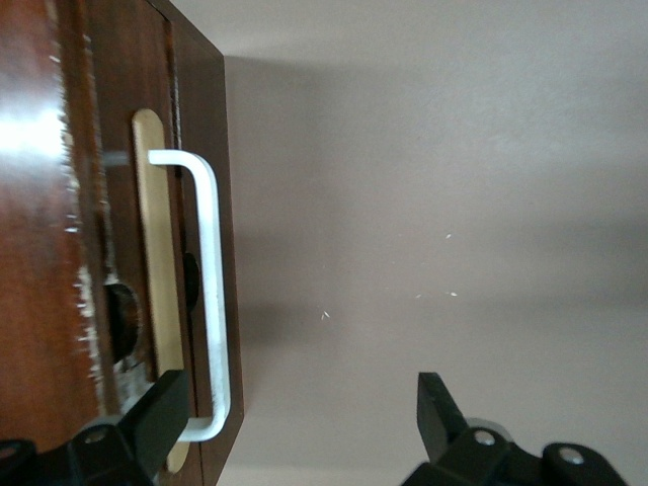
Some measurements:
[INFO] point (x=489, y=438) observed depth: 4.1 inches.
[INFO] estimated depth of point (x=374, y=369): 15.1 inches.
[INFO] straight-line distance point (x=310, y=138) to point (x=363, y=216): 3.3 inches.
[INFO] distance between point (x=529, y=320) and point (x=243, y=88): 13.3 inches.
